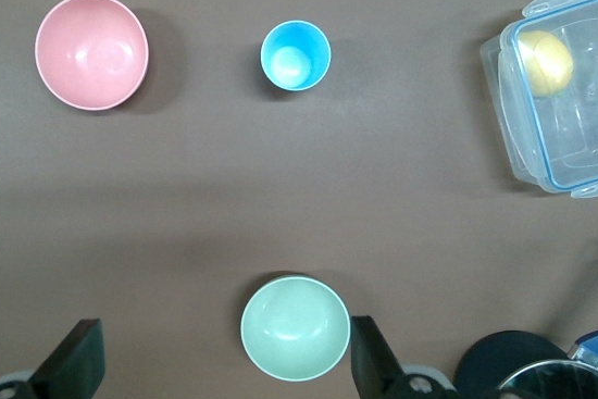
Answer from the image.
Can you tell if the green bowl at (295,322) is to the right of your hand? Return a boolean.
Answer:
true
Which vertical direction in the frame gets the green bowl at (295,322) over to the blue bowl at (295,50)?
Answer:
up
Would a 0.64 m advance of the gripper leave its fingertips short of the spot where they're even with the blue bowl at (295,50)? Return a boolean.
Answer:
false
Relative to the blue bowl at (295,50), is the gripper positioned on the left or the right in this image?
Answer:
left
